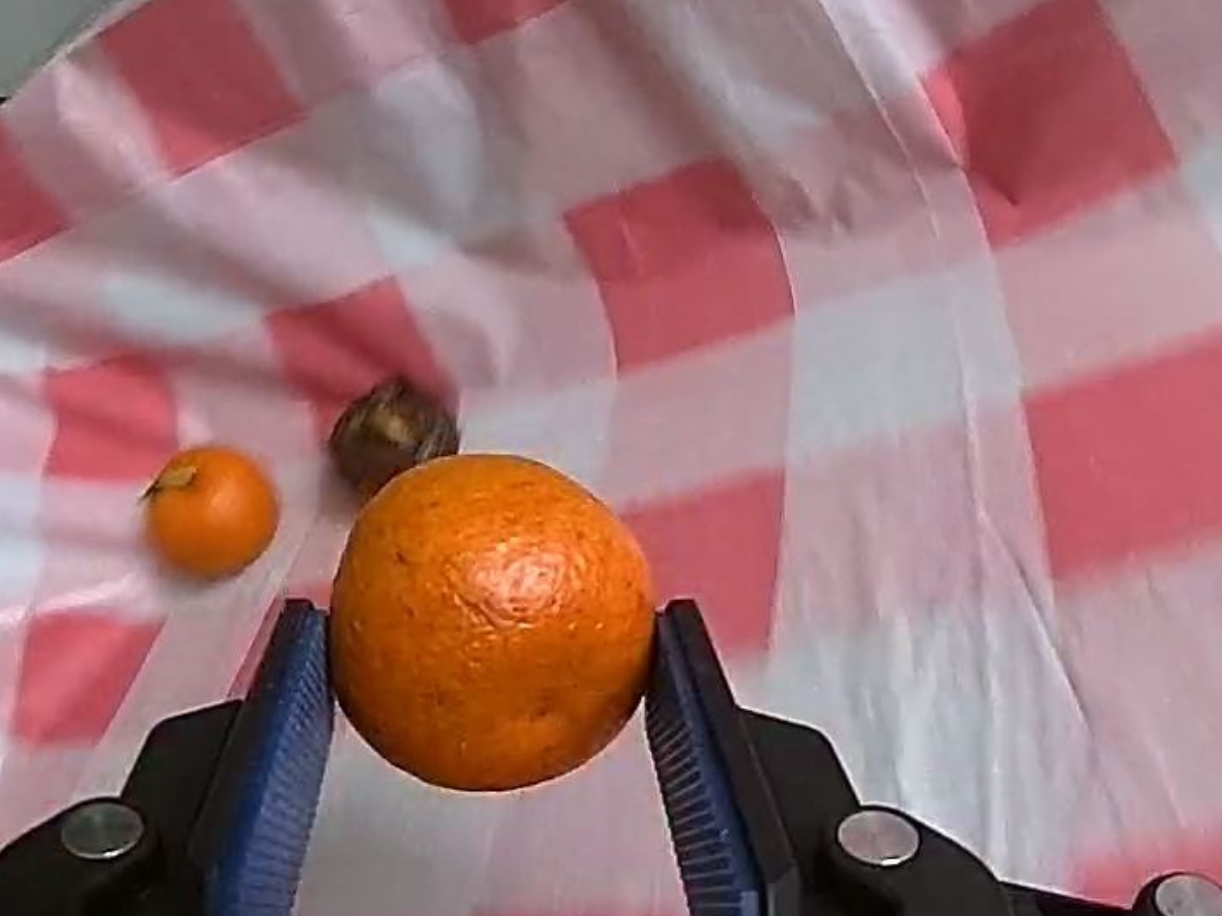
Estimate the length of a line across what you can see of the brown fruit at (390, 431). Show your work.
True size: about 4.0 cm
Edges: (331, 464), (442, 404)
Apparent size = sqrt((442 - 331)^2 + (464 - 404)^2) = 126 px
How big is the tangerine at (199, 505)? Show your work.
True size: about 4.4 cm
Edges: (162, 468), (256, 562)
Apparent size = sqrt((256 - 162)^2 + (562 - 468)^2) = 133 px
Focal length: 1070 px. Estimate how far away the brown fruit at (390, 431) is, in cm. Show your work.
Depth = focal length * true size / apparent size = 1070 * 4.0 / 126 = 34.0 cm
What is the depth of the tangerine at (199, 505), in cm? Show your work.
Depth = focal length * true size / apparent size = 1070 * 4.4 / 133 = 35.4 cm
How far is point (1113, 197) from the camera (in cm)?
23.3
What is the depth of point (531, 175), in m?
0.30
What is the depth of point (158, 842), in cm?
7.8
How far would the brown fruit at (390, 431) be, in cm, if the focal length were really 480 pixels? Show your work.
Depth = focal length * true size / apparent size = 480 * 4.0 / 126 = 15.2 cm
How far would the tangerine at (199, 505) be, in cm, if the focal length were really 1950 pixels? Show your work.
Depth = focal length * true size / apparent size = 1950 * 4.4 / 133 = 64.5 cm
